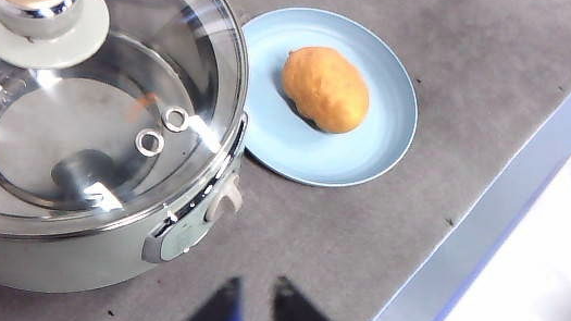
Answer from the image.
1. Suppose the image were accidentally flipped horizontally. Would the potato seen at 329,91 then show up to the right or left of the lid seen at 60,94?
left
2. A point one quarter of the way from the potato seen at 329,91 toward the lid seen at 60,94 lies on which side of the potato seen at 329,91, left or right?
left
